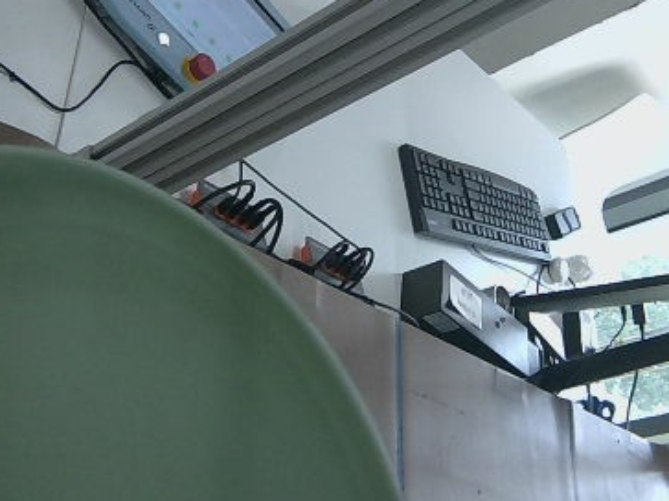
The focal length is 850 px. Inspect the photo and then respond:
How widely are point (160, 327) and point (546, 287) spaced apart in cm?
140.0

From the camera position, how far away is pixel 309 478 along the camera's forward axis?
0.21 metres

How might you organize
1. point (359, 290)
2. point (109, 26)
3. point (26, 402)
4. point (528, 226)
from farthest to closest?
point (528, 226) > point (359, 290) > point (109, 26) > point (26, 402)

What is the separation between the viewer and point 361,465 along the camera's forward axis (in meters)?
0.20

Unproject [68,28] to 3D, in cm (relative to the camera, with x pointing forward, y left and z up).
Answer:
(85.2, 26.7, 22.4)

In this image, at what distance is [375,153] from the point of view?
123.6cm

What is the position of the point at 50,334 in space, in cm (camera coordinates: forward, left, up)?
(20.6, 6.7, -2.0)

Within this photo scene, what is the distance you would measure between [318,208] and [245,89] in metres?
0.53

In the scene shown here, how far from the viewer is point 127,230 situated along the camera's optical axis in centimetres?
20.7

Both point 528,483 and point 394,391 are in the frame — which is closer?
point 394,391

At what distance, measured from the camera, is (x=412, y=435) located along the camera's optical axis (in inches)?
36.66

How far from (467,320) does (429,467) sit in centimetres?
28.0

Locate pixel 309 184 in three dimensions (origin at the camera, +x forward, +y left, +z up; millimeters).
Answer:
(1084, 32, 84)

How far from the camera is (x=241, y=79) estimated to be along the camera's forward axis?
1.835 feet

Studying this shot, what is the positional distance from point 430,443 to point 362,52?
56.2 centimetres

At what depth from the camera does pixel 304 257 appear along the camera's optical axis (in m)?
1.01

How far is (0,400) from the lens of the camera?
0.672 ft

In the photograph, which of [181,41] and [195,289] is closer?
[195,289]

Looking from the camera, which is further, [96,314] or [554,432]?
[554,432]

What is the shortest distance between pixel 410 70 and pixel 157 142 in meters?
0.20

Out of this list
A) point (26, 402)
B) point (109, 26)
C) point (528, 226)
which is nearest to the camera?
point (26, 402)

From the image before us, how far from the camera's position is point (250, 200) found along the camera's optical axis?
94.7cm

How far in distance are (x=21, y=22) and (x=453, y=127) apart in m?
0.83
